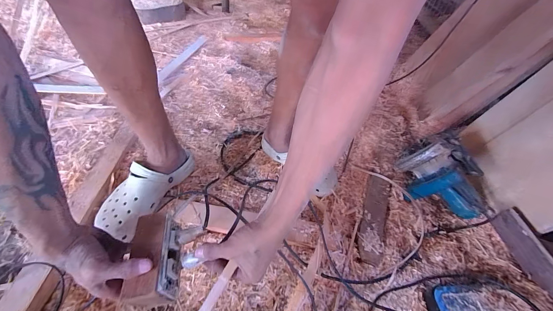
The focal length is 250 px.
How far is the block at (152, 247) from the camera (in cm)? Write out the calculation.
Opposite edges: (165, 213), (146, 307)
Real size: about 14.9 cm
Size in pixels = sqrt((165 - 146)^2 + (307 - 213)^2) = 96 px
Depth = focal length * real size / size in pixels = 250 * 14.9 / 96 = 38.8 cm
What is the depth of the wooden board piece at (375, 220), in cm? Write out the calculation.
Opposite edges: (378, 177), (368, 264)
Real size: about 22.5 cm
Size in pixels = sqrt((378 - 368)^2 + (264 - 177)^2) = 88 px
Depth = focal length * real size / size in pixels = 250 * 22.5 / 88 = 63.9 cm
